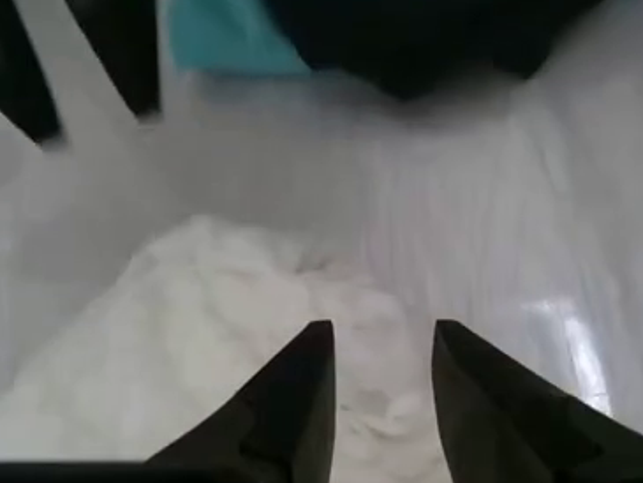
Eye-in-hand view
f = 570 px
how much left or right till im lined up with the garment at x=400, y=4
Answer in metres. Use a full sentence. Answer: The sideways correction needed to align the end effector with the garment at x=400, y=4 is 0.022m right.
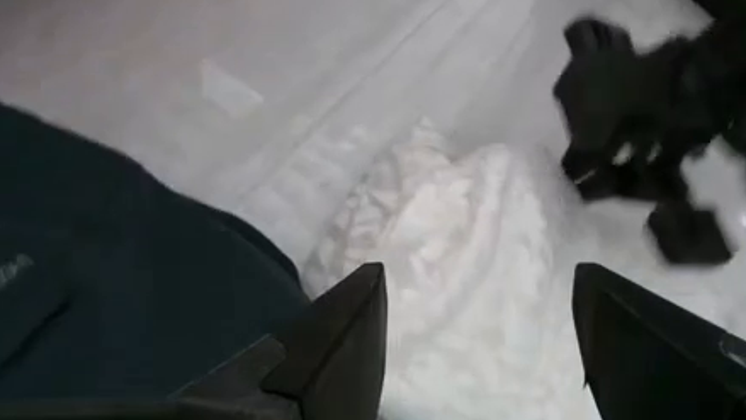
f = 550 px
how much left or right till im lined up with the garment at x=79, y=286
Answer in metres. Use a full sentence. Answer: The sideways correction needed to align the end effector with the garment at x=79, y=286 is 0.168m left.
